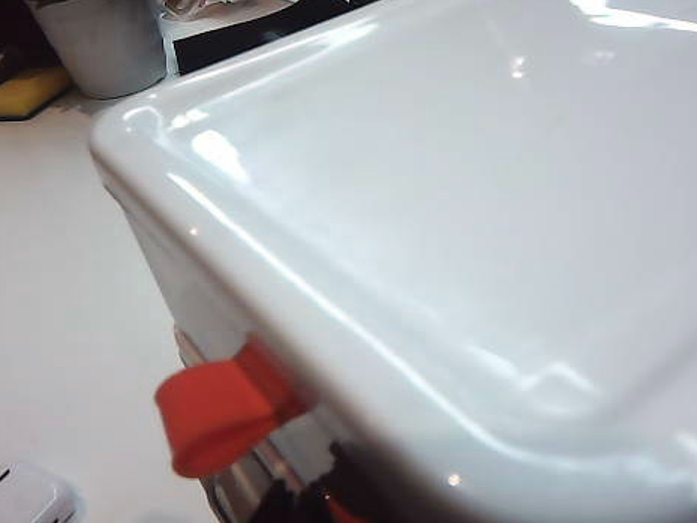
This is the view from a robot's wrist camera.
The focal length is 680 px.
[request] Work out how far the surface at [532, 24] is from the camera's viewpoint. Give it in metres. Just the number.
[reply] 0.14
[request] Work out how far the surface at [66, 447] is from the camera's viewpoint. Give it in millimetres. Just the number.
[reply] 416
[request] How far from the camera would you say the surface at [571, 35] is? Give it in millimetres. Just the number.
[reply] 137
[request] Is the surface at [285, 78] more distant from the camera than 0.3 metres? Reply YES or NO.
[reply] NO
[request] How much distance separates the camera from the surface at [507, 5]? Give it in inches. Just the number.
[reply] 6
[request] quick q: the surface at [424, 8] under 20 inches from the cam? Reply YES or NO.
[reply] YES
